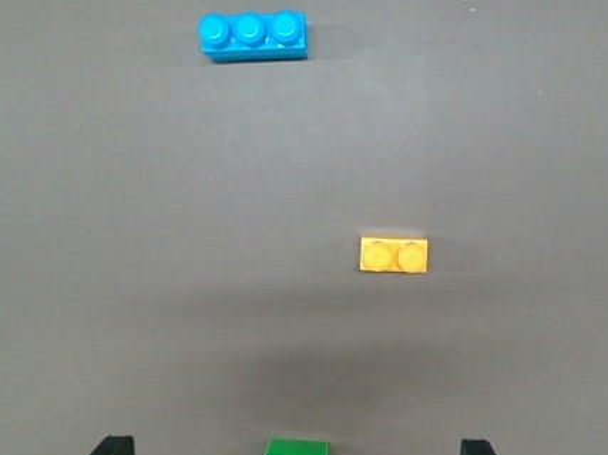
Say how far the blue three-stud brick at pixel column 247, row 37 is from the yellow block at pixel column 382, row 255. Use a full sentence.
The estimated distance from the yellow block at pixel column 382, row 255 to the blue three-stud brick at pixel column 247, row 37 is 22.9 cm.

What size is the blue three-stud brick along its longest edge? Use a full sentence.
The true length of the blue three-stud brick, not its pixel size, is 9.3 cm.

